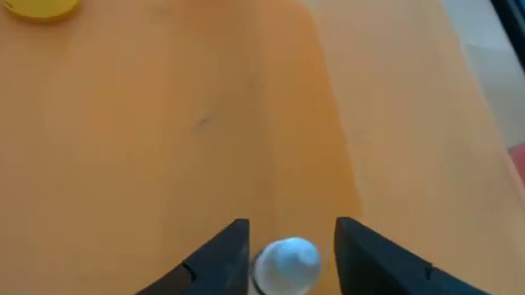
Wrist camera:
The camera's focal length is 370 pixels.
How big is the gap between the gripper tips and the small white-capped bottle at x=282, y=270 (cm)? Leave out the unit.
1.1
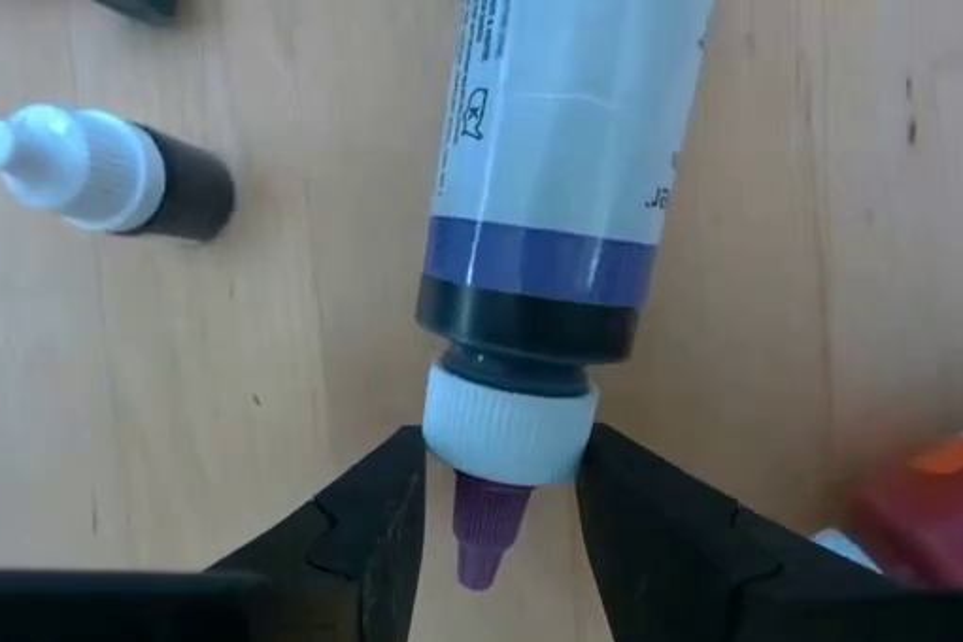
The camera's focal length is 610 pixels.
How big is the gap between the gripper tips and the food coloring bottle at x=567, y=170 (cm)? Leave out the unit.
5.3
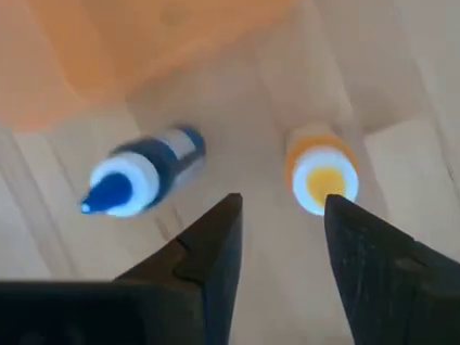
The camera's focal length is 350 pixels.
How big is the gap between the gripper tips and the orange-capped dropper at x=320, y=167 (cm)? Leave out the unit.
4.2
